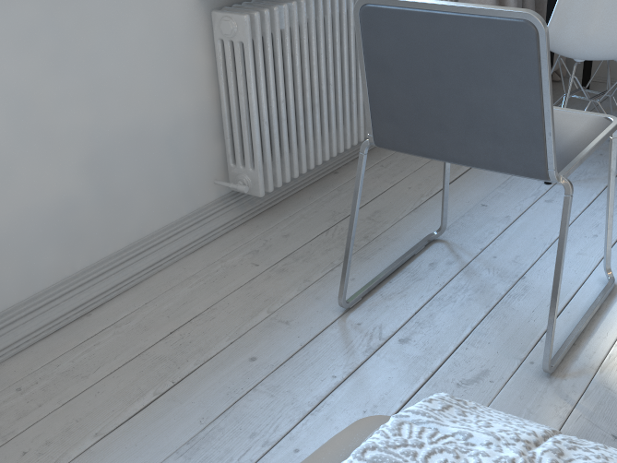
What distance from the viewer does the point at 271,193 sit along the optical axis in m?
2.71

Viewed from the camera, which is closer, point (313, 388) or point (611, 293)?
point (313, 388)

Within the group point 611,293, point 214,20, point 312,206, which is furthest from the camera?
point 312,206

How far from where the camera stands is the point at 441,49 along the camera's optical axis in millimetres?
1631

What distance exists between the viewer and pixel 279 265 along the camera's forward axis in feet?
7.65

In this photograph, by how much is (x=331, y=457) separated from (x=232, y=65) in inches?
67.2

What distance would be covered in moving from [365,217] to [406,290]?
0.48 metres

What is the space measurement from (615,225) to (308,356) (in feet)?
3.67

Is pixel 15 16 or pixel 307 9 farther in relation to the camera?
pixel 307 9

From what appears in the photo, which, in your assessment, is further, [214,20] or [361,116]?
[361,116]

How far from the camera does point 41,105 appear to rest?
198 cm

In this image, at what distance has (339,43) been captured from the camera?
2.65m

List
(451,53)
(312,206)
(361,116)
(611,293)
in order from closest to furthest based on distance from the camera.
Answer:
1. (451,53)
2. (611,293)
3. (312,206)
4. (361,116)

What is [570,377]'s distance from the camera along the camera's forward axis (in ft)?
5.83

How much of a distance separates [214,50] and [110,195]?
0.54 meters

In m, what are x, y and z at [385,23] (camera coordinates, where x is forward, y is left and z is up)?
(1.67, -0.16, 0.42)

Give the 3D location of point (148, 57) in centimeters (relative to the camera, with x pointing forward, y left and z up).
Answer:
(221, 42, 46)

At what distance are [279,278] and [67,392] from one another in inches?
25.7

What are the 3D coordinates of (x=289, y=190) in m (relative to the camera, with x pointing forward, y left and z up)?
(2.77, 0.06, 0.14)

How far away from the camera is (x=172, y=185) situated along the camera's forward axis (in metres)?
2.38

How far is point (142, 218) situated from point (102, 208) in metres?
0.15

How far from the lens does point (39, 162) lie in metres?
2.00

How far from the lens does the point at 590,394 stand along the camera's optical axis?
5.64 feet
